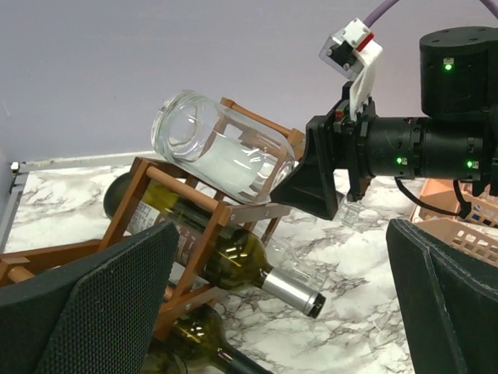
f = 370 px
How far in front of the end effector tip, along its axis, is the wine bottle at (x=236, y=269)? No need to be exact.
roughly 10 cm

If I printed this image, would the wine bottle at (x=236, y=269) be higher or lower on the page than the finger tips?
lower

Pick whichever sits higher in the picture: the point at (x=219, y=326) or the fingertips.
the fingertips

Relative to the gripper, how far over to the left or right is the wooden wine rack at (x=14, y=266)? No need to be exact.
23 cm to the left

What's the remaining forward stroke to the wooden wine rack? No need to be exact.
roughly 6 cm

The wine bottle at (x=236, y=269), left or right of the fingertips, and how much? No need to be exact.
6 cm to the left

